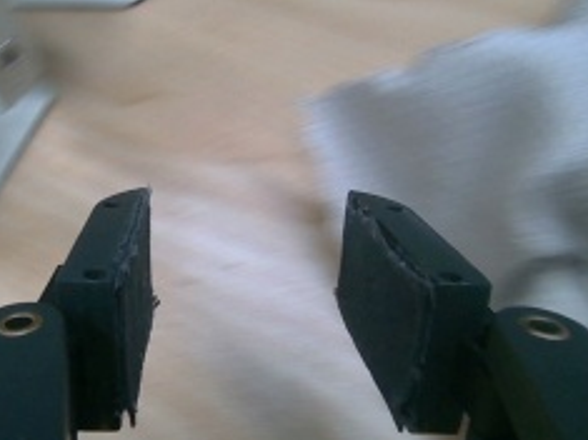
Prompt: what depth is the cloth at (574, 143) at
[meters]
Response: 0.118

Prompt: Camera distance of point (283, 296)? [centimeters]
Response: 14.8

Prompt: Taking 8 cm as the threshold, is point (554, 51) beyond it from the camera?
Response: Yep

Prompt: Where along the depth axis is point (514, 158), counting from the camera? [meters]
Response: 0.121

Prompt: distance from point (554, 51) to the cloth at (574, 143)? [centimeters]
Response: 2.1

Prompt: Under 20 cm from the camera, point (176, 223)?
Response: Yep

